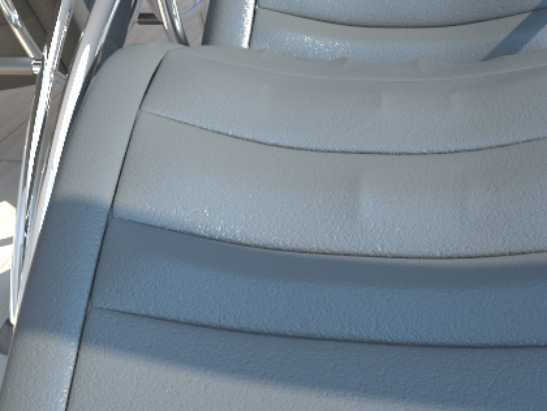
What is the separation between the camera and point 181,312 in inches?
44.4

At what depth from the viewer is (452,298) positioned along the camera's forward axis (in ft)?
3.67

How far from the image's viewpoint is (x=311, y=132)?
53.1 inches

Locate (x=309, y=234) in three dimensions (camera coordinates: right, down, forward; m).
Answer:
(0.04, 0.03, 1.22)

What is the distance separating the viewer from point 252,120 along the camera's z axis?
1.36m

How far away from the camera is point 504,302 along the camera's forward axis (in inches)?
43.6

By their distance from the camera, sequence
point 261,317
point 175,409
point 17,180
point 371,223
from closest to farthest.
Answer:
point 175,409 < point 261,317 < point 371,223 < point 17,180

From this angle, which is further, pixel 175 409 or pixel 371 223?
pixel 371 223

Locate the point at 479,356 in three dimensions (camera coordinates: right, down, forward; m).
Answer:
(0.18, 0.13, 1.07)

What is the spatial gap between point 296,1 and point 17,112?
4.58ft

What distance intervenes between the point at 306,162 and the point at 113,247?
25cm

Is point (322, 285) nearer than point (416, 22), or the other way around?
point (322, 285)

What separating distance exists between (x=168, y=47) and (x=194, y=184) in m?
0.36

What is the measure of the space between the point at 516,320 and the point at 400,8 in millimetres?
1116

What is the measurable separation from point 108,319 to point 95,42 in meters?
0.52

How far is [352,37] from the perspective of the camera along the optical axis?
2.09 meters

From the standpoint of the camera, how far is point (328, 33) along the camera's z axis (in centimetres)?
210

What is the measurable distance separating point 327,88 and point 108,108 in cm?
27

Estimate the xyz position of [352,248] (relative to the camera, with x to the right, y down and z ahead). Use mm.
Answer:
(79, 43, 1205)

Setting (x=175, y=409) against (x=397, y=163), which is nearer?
(x=175, y=409)

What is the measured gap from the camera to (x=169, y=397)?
1.05 metres

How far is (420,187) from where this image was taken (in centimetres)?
125

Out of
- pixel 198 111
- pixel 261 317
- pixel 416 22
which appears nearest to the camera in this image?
pixel 261 317
